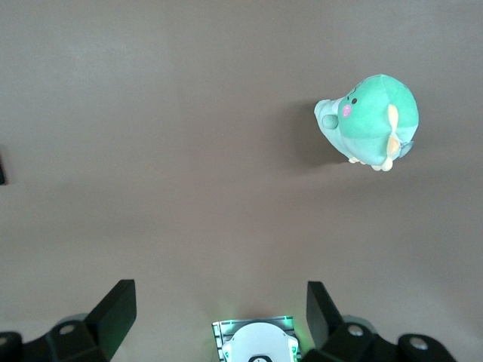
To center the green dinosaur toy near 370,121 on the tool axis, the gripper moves 7 inches to the right and 4 inches up.
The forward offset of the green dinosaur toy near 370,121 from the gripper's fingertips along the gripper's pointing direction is 9 inches.
